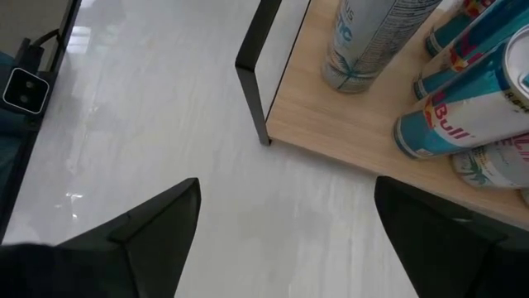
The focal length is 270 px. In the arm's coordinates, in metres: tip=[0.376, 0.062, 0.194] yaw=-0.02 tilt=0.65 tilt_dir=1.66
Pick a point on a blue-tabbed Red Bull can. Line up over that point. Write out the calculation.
Blue-tabbed Red Bull can: at (506, 16)
Spot straight below the gripper: (286, 216)
Offset right in the picture ≈ 0.136 m
Offset up in the picture ≈ 0.112 m
Picture right, in the arm's axes = (cos(yaw), sin(yaw)) = (cos(-0.02), sin(-0.02)) = (1.000, -0.020)
Picture up, in the arm's axes = (-sin(yaw), cos(yaw)) = (0.020, 1.000)
Move = offset right · picture right + offset up · picture up = 0.136 · (1.000, -0.020) + 0.112 · (0.020, 1.000) = (0.138, 0.109) m
New position = tip + move = (0.376, 0.062) + (0.138, 0.109) = (0.514, 0.171) m
Distance to move = √(0.138² + 0.109²) = 0.176 m
Lined up before moving (within 0.02 m)? 0.176 ≥ 0.02, so no
